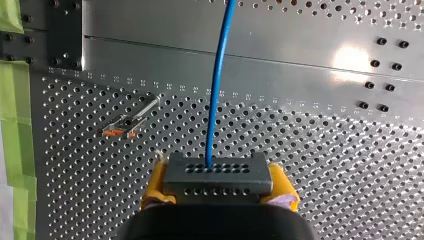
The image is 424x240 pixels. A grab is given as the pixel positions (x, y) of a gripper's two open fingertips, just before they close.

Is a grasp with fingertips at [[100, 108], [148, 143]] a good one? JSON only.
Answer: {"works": true}

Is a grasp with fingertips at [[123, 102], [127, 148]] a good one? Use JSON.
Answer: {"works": true}

